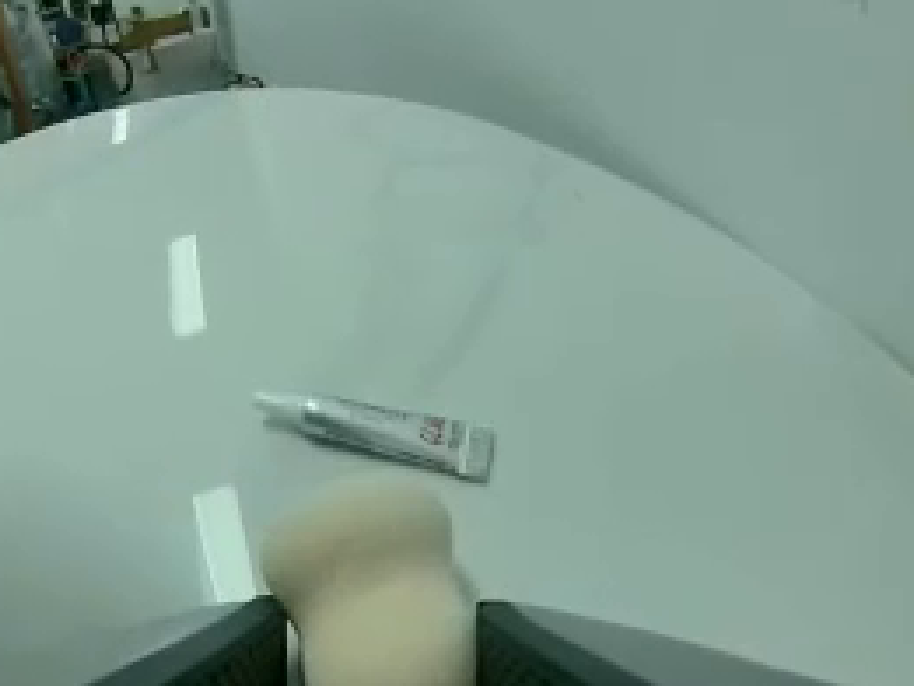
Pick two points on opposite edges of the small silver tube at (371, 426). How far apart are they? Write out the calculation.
Physical span ≈ 7.3 cm
Opposite edges: (256, 397), (490, 457)
Span in pixels = √((490 − 256)² + (457 − 397)²) = 242 px
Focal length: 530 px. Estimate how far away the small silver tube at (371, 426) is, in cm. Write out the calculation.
Distance = focal length × physical span / span in pixels = 530 × 7.3 / 242 = 16.0 cm
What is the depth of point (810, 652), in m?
0.098
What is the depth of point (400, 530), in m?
0.106
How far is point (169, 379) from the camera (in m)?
0.182
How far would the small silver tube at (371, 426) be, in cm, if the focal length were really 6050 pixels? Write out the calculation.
Distance = focal length × physical span / span in pixels = 6050 × 7.3 / 242 = 182.5 cm
